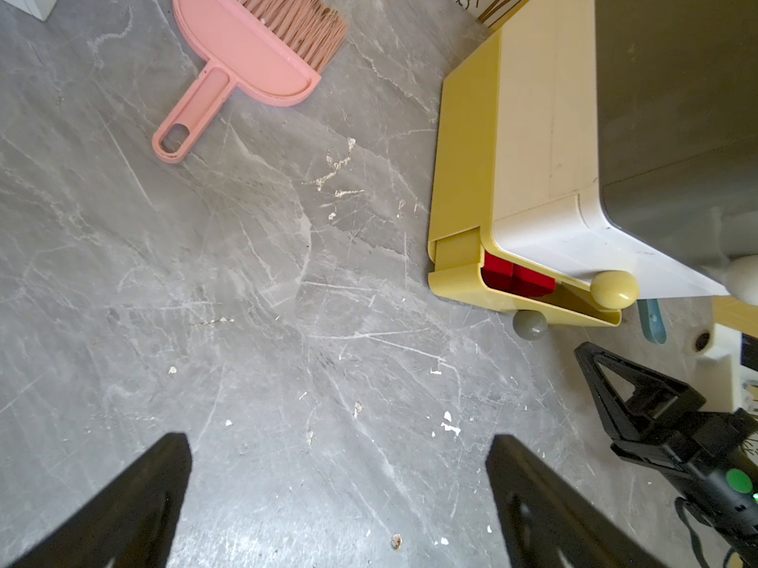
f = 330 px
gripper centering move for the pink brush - Left: 5 cm and up: 13 cm.
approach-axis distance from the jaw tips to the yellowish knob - 15 cm.
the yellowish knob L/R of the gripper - Right.
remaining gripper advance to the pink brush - 25 cm.
